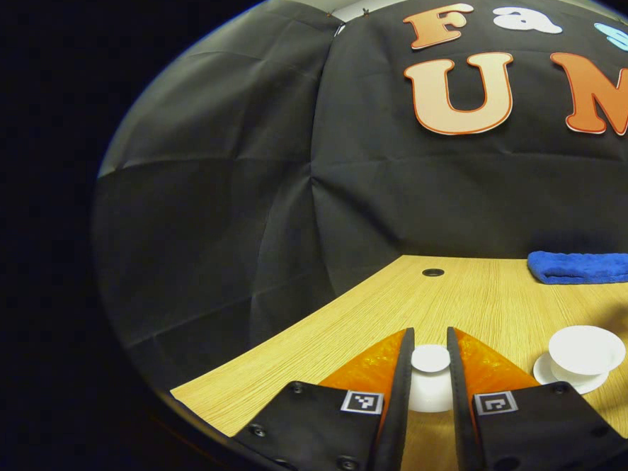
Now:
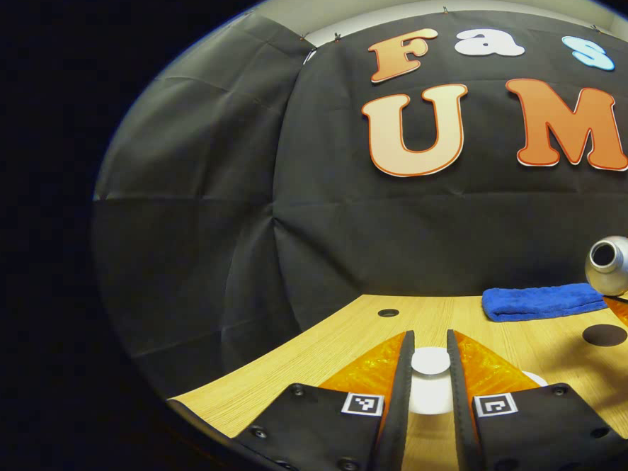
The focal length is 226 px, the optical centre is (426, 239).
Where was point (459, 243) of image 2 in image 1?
[507, 204]
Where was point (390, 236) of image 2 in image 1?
[436, 194]
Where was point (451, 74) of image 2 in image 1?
[493, 44]
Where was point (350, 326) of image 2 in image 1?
[394, 286]
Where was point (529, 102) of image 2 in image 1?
[574, 73]
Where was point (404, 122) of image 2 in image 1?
[450, 84]
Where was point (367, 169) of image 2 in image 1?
[412, 128]
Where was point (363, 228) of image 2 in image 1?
[408, 186]
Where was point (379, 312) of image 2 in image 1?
[423, 272]
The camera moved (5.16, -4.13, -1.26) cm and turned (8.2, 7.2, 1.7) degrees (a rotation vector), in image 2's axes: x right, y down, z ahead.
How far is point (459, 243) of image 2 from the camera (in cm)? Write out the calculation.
Same point in image 1: (507, 204)
Lens distortion: too large to triangulate
Depth by eye ≈ 62.7 cm
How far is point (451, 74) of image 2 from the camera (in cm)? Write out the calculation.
Same point in image 1: (493, 44)
Lens distortion: too large to triangulate
Depth by eye ≈ 53.2 cm
